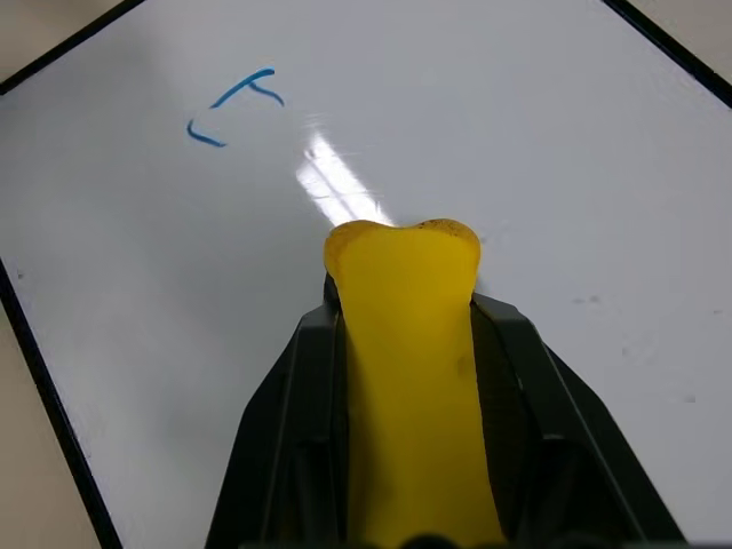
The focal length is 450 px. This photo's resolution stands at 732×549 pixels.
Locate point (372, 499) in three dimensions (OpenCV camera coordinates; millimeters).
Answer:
(2, 40, 80)

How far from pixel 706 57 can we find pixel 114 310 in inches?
7.50

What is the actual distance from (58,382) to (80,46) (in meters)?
0.118

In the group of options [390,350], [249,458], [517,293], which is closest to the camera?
[249,458]

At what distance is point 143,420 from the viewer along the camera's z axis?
121 mm

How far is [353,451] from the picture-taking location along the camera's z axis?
0.271ft

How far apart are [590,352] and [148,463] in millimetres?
119

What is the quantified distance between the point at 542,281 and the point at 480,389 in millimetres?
49

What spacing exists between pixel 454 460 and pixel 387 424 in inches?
0.54

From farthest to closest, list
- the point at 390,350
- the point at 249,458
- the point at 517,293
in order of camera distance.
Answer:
the point at 517,293
the point at 390,350
the point at 249,458

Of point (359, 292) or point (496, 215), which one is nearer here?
point (359, 292)

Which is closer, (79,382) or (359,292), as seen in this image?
(359,292)

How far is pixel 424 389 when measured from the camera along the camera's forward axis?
8.6 cm

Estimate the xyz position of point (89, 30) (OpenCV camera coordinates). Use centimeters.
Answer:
(-9.8, -8.8, 16.1)

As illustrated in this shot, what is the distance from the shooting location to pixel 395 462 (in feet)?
0.266

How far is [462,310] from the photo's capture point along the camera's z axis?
9.4 cm

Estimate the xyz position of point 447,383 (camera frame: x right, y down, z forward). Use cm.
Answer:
(1.7, 2.1, 8.7)

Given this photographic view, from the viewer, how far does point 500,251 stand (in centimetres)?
12.5

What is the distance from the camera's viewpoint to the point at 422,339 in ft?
0.292

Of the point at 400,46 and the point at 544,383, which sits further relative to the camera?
the point at 400,46

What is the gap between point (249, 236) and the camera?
0.133m

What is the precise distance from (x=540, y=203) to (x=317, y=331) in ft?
0.260

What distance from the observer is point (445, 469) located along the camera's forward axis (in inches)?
3.20
